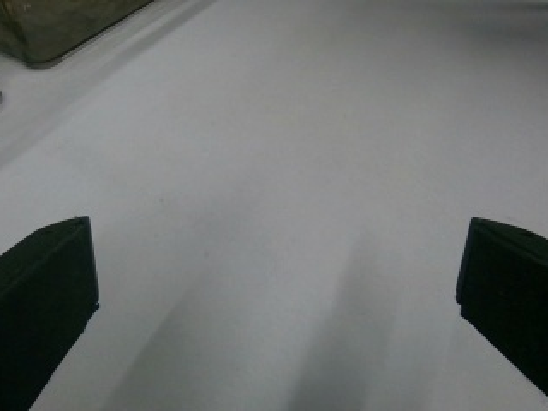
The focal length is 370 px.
| the spot at x=132, y=113 distance from lens (millimeters) | 176 |
| the spot at x=281, y=96 distance from lens (millimeters) | 202 |
| the spot at x=257, y=247 distance from lens (millimeters) | 144 |
| the spot at x=464, y=384 distance from lens (millimeters) | 126 |
| the spot at x=279, y=160 distance from lens (millimeters) | 173 |
| the spot at x=274, y=363 distance from lens (millimeters) | 120 |
| camera depth of the spot at x=399, y=163 (millimeters) | 185 |
| true distance the spot at x=281, y=96 to the spot at x=279, y=160 (millimeters) | 47 |
